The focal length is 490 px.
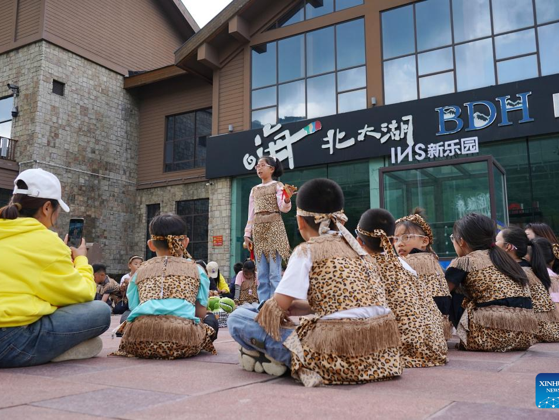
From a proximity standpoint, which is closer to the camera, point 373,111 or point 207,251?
point 373,111

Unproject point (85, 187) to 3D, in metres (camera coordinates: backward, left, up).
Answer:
(-15.83, 6.29, 0.72)

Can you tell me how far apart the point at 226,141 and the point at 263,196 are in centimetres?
842

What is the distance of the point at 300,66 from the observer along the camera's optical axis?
1361 centimetres

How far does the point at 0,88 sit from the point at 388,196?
13.4m

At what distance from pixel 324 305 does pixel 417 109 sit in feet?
32.8

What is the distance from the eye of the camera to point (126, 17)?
58.1ft

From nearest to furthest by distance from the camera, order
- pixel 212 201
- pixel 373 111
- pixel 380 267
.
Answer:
pixel 380 267, pixel 373 111, pixel 212 201

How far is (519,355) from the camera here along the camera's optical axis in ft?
12.3

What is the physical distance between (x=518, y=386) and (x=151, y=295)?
2337 mm

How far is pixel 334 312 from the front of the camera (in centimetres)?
247

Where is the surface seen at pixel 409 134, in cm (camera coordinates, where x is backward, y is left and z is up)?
(-1159, -311, 179)

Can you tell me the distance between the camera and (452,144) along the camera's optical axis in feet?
36.4

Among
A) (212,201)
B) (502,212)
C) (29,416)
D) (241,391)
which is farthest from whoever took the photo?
(212,201)

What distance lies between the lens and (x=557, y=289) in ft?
16.2

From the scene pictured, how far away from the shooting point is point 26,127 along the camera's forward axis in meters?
14.8

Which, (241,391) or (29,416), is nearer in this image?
(29,416)

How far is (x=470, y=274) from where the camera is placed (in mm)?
3925

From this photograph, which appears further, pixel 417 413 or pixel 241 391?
pixel 241 391

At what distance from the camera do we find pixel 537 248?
468cm

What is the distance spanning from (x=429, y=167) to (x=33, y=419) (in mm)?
7802

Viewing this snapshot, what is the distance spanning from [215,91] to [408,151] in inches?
251

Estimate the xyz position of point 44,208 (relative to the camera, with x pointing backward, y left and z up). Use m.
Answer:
(-3.08, 1.48, 0.01)
